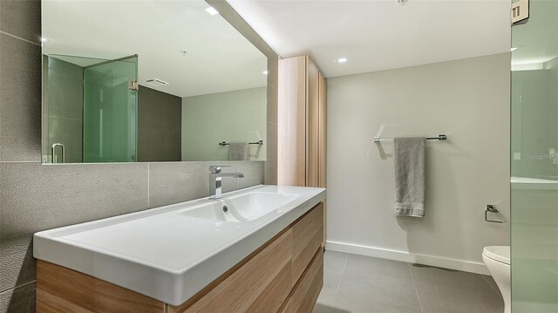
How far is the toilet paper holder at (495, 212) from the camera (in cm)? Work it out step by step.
Opposite edges: (484, 220), (506, 220)
Real size ≈ 20.2 cm
Apparent size = 506 - 484 = 22 px
Focal length ≈ 230 px
Distance = focal length × real size / apparent size = 230 × 20.2 / 22 = 211.2 cm
